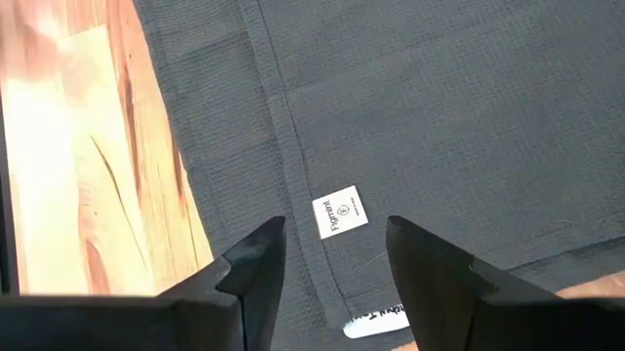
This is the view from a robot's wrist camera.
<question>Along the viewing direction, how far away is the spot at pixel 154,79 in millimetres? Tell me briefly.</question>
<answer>Maybe 240 mm.</answer>
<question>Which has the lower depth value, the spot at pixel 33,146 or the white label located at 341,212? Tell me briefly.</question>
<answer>Looks like the white label located at 341,212.</answer>
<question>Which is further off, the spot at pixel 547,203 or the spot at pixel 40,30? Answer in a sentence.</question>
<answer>The spot at pixel 40,30 is more distant.</answer>
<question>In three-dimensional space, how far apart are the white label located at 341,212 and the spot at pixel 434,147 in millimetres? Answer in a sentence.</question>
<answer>They're about 74 mm apart.</answer>
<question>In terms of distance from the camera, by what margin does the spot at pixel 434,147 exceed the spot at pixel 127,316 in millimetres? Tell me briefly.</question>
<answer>Close to 173 mm.</answer>
